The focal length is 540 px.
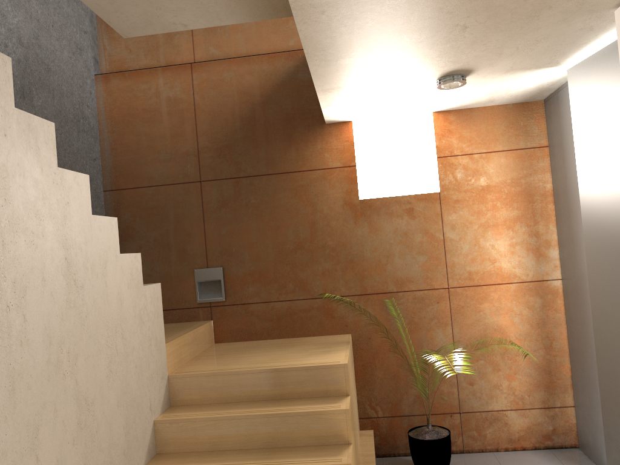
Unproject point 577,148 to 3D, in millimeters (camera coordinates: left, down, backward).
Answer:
(-1538, -486, -3090)

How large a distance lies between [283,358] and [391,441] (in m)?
1.27

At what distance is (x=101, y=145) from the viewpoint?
425 cm

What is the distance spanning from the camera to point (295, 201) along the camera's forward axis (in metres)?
4.09

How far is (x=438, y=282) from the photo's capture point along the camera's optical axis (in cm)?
397

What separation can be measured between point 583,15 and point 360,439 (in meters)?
2.95

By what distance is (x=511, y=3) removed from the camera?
2.22m

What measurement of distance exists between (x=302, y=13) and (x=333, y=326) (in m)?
2.48

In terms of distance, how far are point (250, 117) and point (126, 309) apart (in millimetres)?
1989

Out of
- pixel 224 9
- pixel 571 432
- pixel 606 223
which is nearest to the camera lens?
pixel 224 9

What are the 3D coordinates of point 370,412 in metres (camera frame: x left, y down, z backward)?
(-0.45, 1.34, -4.00)

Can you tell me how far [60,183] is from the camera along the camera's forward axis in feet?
7.15

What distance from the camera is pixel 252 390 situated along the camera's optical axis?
3.08m

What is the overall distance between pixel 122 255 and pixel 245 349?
1.39m

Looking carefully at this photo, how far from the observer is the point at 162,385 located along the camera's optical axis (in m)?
3.04

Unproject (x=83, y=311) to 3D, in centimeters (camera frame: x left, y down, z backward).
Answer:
(96, 33, -227)

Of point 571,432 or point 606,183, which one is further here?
point 571,432

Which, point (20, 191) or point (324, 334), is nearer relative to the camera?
point (20, 191)

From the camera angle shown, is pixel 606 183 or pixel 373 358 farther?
pixel 373 358

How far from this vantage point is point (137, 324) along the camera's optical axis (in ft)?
9.12

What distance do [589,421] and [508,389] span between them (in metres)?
0.54

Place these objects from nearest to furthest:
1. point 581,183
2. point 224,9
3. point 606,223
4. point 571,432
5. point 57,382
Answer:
point 57,382, point 224,9, point 606,223, point 581,183, point 571,432

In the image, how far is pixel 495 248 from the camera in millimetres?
3942
